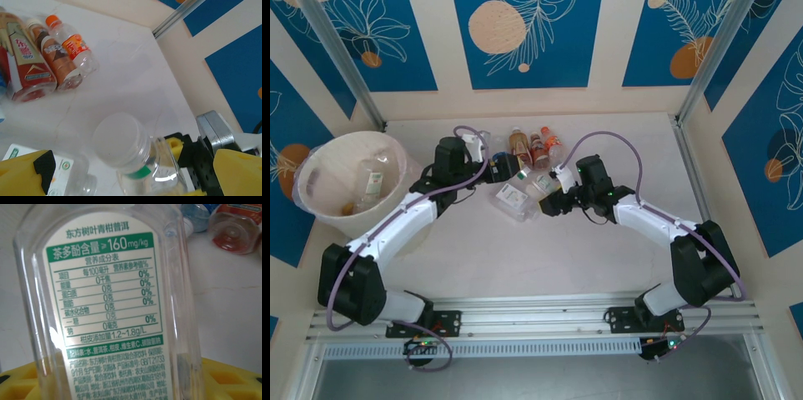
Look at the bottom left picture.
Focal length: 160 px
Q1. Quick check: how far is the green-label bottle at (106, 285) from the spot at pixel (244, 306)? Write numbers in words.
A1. Nine inches

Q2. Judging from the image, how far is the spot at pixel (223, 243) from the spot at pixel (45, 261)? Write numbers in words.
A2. Ten inches

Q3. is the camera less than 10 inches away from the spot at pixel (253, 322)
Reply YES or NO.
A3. YES

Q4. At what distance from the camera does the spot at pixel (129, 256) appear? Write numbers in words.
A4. Two inches

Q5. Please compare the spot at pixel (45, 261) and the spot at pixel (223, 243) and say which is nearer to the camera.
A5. The spot at pixel (45, 261)

